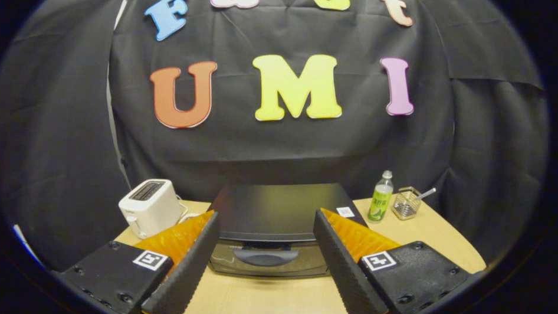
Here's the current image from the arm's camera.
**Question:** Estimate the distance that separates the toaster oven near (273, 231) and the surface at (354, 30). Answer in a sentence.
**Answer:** The estimated distance from the surface at (354, 30) to the toaster oven near (273, 231) is 98.0 centimetres.

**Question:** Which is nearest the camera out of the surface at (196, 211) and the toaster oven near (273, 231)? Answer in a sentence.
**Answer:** Of the surface at (196, 211) and the toaster oven near (273, 231), the shallower in depth is the toaster oven near (273, 231).

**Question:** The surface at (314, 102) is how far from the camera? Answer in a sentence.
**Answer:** In camera coordinates, the surface at (314, 102) has a depth of 72.5 centimetres.

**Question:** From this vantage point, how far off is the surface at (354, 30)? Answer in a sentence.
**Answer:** Along the camera's viewing axis, the surface at (354, 30) is 65.9 centimetres out.

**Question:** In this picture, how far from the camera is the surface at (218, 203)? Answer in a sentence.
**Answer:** The surface at (218, 203) has a depth from the camera of 39.7 centimetres.

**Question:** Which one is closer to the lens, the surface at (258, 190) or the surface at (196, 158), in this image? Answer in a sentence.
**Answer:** The nearer to the camera, of the surface at (258, 190) and the surface at (196, 158), is the surface at (258, 190).

